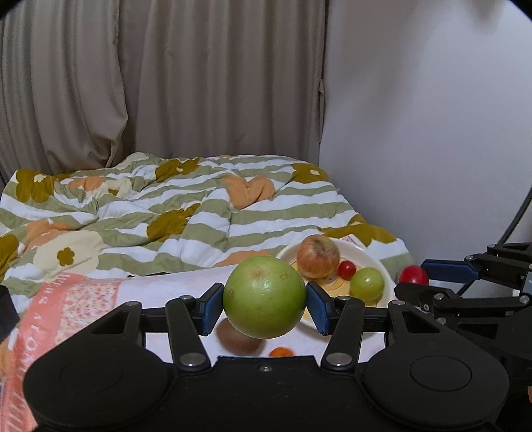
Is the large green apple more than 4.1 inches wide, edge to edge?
No
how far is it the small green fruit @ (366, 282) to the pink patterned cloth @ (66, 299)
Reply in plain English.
They're about 19.8 inches apart.
